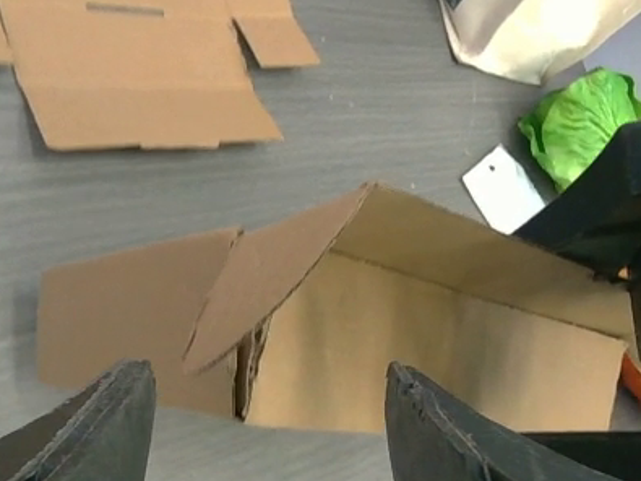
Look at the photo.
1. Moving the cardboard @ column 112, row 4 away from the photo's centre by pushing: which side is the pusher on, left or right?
Right
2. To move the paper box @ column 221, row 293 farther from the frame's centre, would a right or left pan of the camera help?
Right
